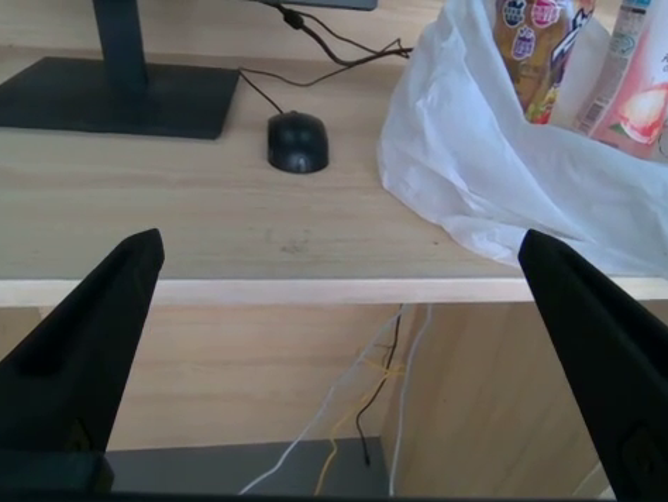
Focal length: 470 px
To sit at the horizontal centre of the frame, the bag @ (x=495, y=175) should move left.
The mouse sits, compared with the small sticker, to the left in the photo.
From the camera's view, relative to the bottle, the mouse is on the left.
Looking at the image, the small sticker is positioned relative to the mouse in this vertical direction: up.
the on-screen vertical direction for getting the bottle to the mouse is down
